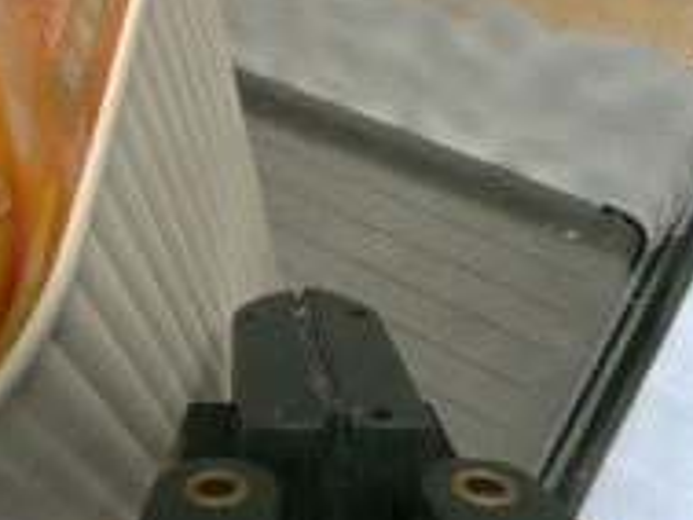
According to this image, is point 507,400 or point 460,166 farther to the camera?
point 460,166

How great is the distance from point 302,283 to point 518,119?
61 millimetres

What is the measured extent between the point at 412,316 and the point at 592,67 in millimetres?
62

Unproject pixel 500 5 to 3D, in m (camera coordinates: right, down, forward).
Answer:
(0.029, -0.050, 0.166)

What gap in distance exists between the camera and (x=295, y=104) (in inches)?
8.47

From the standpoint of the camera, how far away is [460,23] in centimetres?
17.4

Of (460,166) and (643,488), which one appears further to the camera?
(460,166)

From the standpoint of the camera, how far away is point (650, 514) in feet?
0.524

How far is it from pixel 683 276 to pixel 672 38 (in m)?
0.069

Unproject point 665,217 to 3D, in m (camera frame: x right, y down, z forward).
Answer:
(0.067, -0.009, 0.182)

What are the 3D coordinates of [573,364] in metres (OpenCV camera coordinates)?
(0.047, 0.022, 0.176)

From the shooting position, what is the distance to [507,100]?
7.26 inches

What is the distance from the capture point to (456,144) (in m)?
0.203

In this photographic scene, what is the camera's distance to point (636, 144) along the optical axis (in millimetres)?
176

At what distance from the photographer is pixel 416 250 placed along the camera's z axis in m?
0.191

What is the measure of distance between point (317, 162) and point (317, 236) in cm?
2.2

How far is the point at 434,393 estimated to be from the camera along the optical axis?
0.567 ft

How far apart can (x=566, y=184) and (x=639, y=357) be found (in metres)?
0.103

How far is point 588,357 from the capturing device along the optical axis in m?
0.176

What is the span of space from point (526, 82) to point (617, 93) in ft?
0.062
